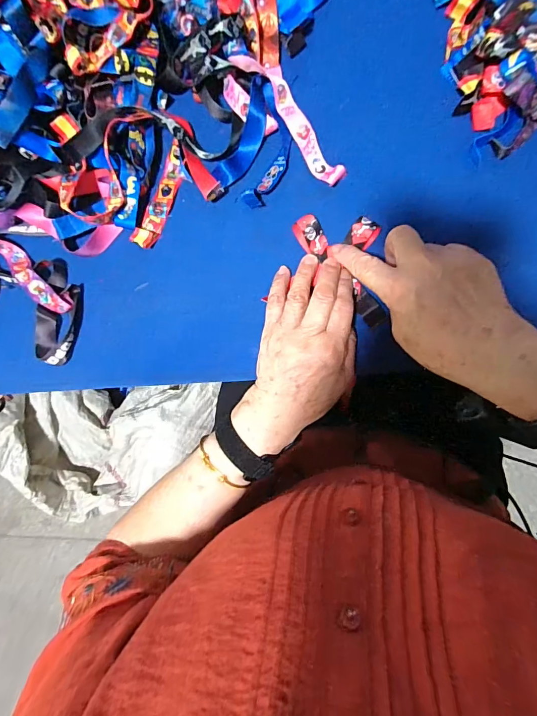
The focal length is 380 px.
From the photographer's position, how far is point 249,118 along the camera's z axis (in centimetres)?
34.9

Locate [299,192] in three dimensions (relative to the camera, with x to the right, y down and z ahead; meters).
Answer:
(0.032, -0.170, 0.376)

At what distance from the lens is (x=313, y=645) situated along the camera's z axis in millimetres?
220

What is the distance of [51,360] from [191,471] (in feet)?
0.595

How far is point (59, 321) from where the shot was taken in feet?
1.302

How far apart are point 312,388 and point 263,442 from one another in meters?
0.068

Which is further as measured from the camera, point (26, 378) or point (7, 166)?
point (26, 378)

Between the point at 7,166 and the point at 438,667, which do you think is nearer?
the point at 438,667

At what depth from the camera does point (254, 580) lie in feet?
0.809

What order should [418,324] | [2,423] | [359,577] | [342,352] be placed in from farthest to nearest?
[2,423], [342,352], [418,324], [359,577]

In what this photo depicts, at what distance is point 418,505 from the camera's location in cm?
27.6

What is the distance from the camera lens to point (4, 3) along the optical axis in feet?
1.058

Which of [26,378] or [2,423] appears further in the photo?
[2,423]

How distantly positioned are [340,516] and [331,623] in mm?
67

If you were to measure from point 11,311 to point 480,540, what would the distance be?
1.553ft

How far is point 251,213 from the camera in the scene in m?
0.381

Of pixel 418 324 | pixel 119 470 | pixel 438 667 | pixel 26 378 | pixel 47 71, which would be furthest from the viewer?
pixel 119 470

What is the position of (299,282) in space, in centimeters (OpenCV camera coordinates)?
(3.0, -7.1, 34.9)

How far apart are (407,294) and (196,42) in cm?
30.8

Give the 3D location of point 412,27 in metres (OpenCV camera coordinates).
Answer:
(0.142, -0.325, 0.349)

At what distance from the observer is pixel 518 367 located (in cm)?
24.8

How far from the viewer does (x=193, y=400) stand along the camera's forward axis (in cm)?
83.2

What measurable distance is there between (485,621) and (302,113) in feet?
1.382
